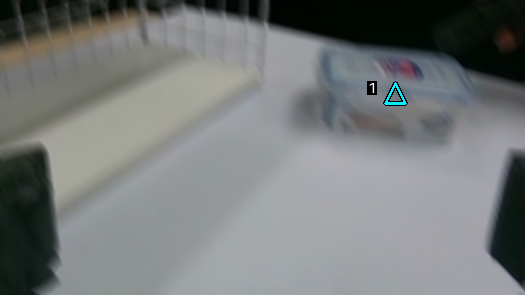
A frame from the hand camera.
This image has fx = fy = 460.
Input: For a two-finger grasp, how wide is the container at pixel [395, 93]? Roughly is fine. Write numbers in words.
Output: twelve centimetres
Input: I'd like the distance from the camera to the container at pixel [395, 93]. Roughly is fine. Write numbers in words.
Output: thirty-seven centimetres
